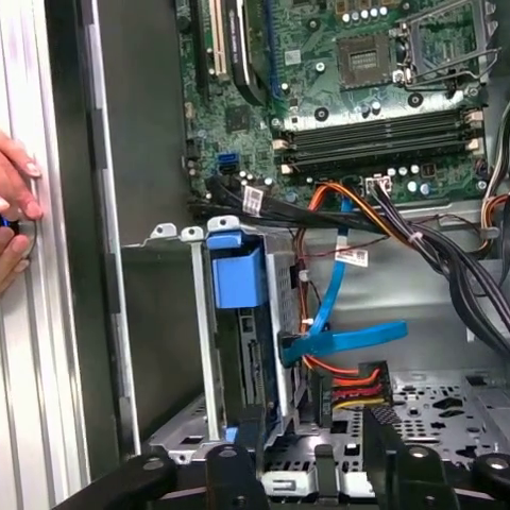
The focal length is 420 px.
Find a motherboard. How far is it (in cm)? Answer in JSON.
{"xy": [355, 92], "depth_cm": 34.2}
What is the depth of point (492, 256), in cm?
31.4
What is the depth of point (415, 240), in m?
0.279
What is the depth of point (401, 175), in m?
0.333
